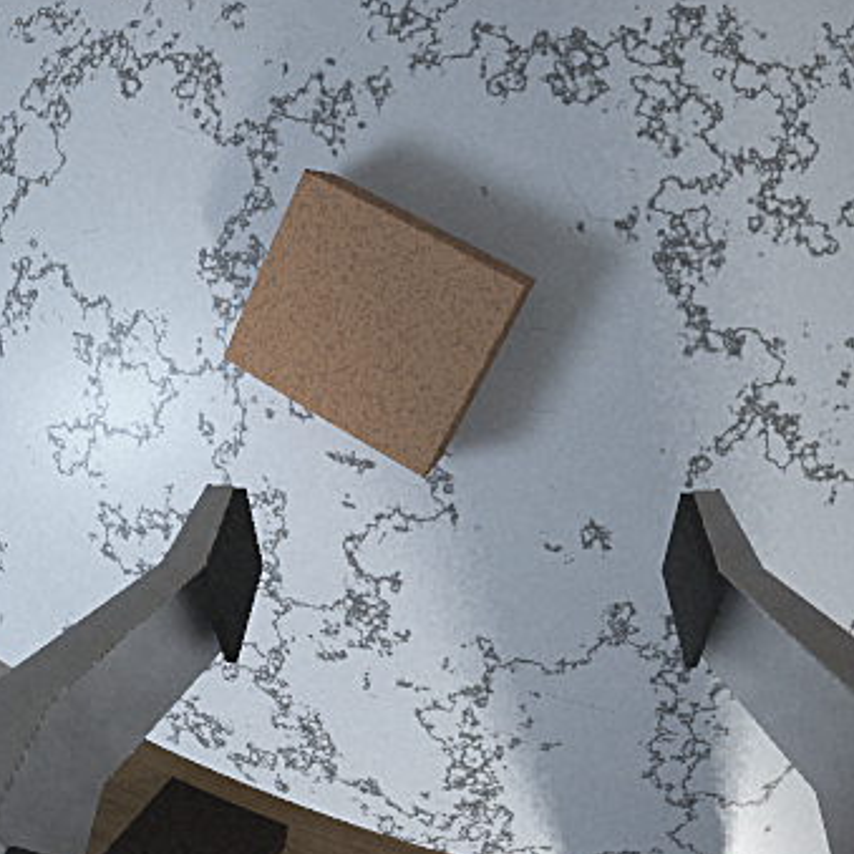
**Specify the displacement of the fingertips to pixel (361, 34), resolved along the gripper's left-right, up-down and forward-back axes. Use mm. Reply in plain English.**
I'd say 42 mm to the left, 44 mm up and 226 mm forward.

**How far is the box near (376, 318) from me, looking through this camera, in mm? Reply in plain English.**
It's roughly 267 mm from the lens.

**The box sits on which side of the fingers, left or right? Reply in plain English.**
The answer is left.

**how far is the hand from pixel (321, 497) at the finger tips
Use mm. Reply in plain English.**
About 219 mm from pixel (321, 497).

